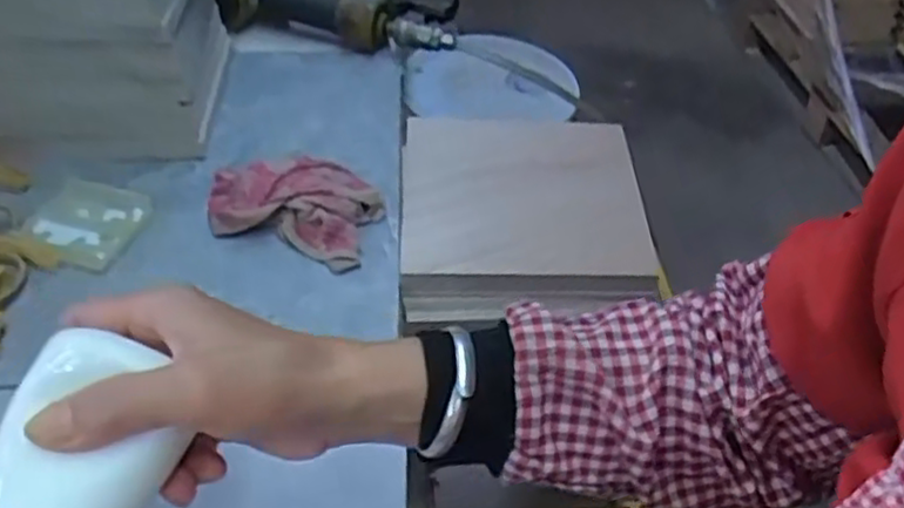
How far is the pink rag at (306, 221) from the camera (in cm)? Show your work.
Edge pixels: (216, 173), (375, 222)
True span ≈ 12.2 cm
Span in pixels = sqrt((375 - 216)^2 + (222 - 173)^2) = 166 px
Focal length ≈ 780 px
Depth = focal length * true span / span in pixels = 780 * 12.2 / 166 = 57.3 cm
